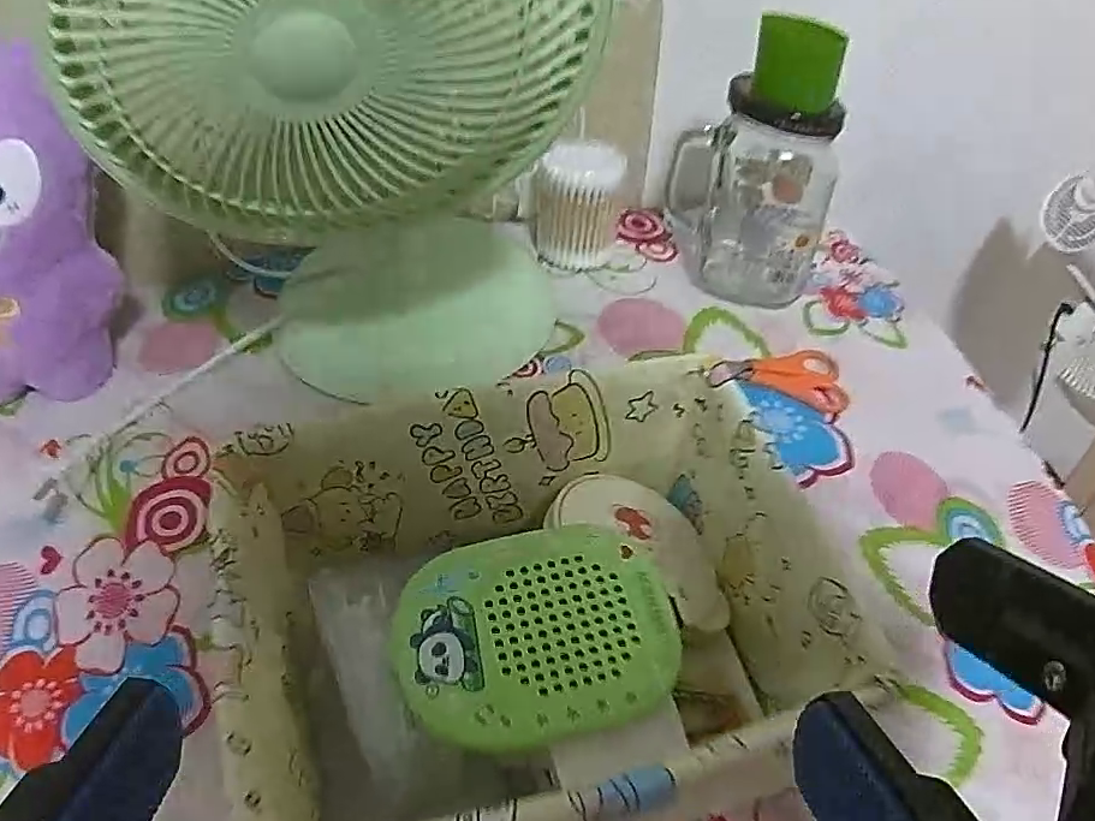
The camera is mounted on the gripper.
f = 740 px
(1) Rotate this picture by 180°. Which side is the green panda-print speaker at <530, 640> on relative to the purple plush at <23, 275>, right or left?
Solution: left
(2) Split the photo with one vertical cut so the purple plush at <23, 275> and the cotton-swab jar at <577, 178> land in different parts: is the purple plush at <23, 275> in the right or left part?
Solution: left
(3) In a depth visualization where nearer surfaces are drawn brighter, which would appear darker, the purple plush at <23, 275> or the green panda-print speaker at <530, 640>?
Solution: the purple plush
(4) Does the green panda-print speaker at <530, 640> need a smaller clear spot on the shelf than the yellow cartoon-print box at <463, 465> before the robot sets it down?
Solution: yes
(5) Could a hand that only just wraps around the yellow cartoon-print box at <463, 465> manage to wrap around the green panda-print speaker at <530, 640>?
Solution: yes
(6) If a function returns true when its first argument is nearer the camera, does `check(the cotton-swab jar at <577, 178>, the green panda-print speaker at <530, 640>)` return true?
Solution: no
